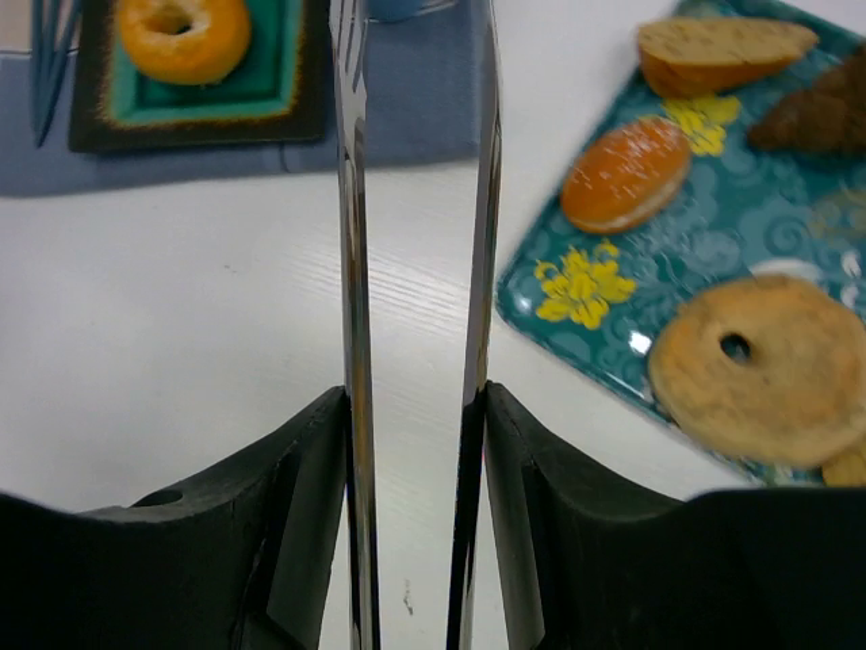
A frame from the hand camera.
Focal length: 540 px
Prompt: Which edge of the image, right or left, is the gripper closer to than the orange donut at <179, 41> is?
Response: right

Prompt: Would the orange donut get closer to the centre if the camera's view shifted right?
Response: no

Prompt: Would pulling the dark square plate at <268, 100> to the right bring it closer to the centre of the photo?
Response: yes

